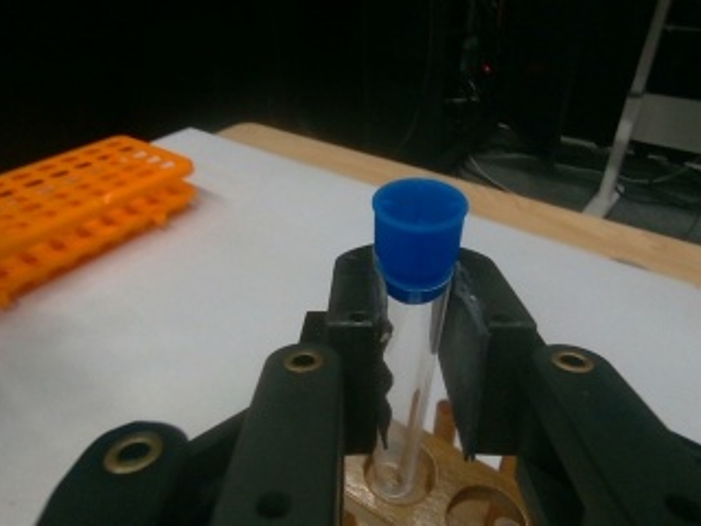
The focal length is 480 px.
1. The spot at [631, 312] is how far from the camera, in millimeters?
approximately 325mm
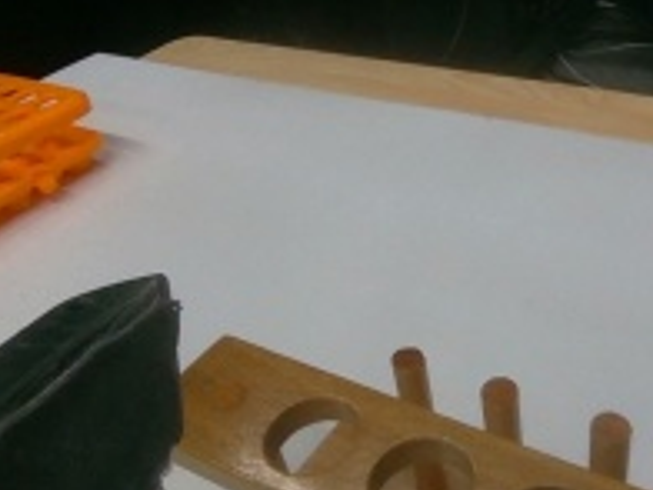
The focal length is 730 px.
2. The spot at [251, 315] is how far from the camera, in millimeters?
approximately 344mm
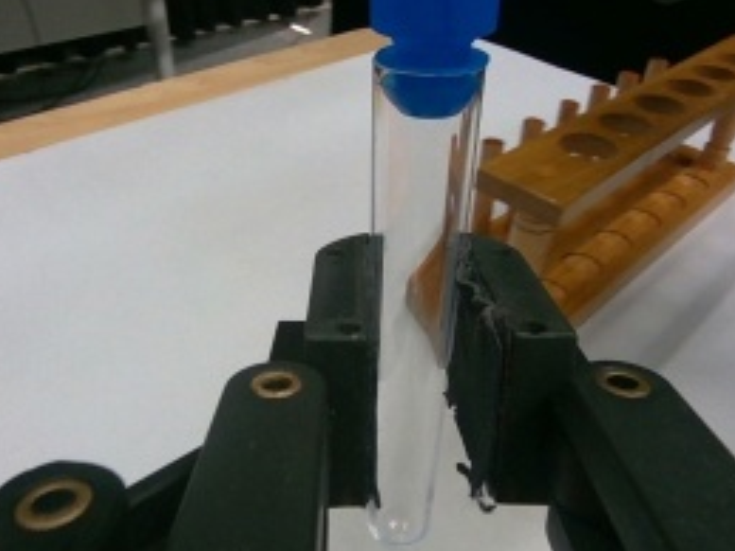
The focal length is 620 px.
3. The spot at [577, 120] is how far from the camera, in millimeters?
approximately 247mm
